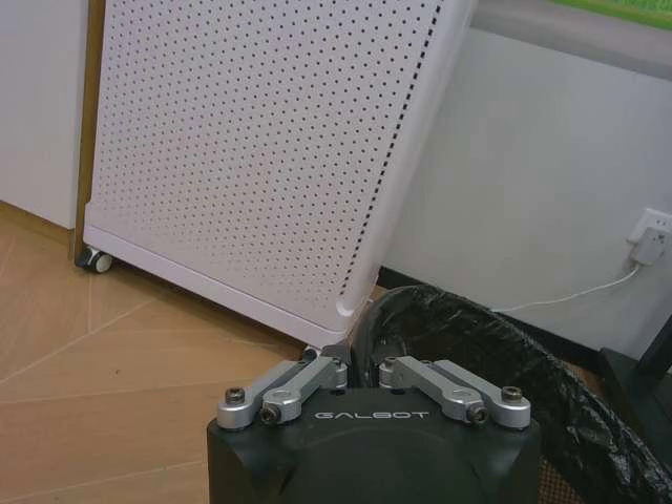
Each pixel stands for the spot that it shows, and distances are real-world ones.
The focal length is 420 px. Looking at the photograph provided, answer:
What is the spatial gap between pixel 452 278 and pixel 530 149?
1.248 feet

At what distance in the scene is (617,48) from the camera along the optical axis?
88.4 cm

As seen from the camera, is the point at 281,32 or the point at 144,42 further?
the point at 144,42

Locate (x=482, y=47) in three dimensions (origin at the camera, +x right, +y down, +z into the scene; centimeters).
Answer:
(33.3, -49.0, 95.6)

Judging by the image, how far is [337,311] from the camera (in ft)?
2.280

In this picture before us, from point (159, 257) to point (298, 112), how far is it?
0.383 m

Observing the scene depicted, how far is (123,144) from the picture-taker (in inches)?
28.57

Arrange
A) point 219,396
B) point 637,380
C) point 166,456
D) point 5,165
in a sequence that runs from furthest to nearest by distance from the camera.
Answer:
point 637,380, point 5,165, point 219,396, point 166,456

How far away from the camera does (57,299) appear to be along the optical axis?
72.5cm

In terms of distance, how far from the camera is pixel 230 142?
66.3cm

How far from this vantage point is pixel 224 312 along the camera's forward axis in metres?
0.842

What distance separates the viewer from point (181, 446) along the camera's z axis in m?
0.538

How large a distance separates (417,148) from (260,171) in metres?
0.257

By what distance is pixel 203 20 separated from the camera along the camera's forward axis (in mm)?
620

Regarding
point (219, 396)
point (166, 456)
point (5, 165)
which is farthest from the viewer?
point (5, 165)

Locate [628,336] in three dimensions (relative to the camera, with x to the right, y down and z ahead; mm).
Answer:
(734, 199, 1044)

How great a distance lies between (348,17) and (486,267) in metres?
0.747

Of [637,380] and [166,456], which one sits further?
[637,380]

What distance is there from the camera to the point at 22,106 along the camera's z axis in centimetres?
75.3

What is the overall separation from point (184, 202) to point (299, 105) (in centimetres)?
27.0

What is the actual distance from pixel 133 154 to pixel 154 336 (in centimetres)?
32.2

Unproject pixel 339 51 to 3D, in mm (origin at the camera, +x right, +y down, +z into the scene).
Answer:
(0, -289, 576)

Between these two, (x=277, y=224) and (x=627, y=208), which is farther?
(x=627, y=208)
